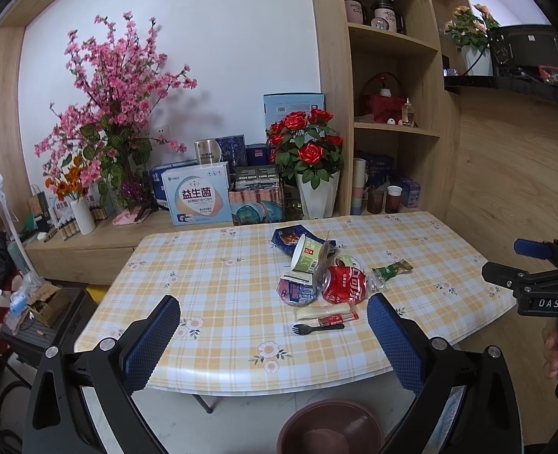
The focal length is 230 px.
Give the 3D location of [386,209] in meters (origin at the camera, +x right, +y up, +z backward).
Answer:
(0.472, 0.077, -0.936)

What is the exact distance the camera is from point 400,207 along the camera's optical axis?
0.985 meters

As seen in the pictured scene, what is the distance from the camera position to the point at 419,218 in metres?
0.836

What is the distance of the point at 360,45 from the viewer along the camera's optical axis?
714 mm

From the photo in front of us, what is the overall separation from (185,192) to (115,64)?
0.681 meters

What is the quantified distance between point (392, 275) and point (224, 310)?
0.424m

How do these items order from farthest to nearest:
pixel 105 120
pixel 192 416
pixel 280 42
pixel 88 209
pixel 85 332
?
1. pixel 88 209
2. pixel 280 42
3. pixel 105 120
4. pixel 192 416
5. pixel 85 332

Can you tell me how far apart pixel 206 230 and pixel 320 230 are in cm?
40.8

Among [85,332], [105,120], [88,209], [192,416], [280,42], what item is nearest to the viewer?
[85,332]

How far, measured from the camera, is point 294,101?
912 mm

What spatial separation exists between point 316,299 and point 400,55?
1.101 meters

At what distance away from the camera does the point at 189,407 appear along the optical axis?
62.7 centimetres

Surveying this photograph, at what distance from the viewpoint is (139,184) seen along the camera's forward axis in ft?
3.258

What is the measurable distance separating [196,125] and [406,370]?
1.183 m

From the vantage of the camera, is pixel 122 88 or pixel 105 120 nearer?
pixel 122 88

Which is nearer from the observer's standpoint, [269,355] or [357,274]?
[269,355]

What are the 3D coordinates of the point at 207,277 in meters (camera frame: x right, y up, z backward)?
(-0.188, -0.135, -0.583)

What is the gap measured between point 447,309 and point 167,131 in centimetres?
131.8

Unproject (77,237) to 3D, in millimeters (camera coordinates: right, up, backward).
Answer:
(-1087, -55, -899)

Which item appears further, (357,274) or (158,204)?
(158,204)

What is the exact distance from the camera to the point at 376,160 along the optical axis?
41.41 inches

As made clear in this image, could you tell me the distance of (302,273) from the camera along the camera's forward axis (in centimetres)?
52.1

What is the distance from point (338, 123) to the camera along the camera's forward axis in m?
0.809
